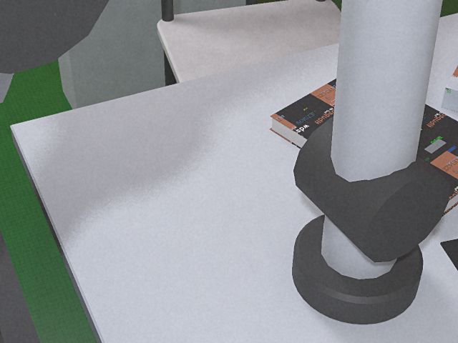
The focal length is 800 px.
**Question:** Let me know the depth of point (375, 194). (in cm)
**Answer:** 59.6cm

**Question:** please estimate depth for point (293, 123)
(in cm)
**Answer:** 86.7cm

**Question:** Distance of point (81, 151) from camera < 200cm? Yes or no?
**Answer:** yes

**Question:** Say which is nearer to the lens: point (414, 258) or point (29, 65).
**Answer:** point (29, 65)

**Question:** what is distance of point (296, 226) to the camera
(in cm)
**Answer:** 77.3cm

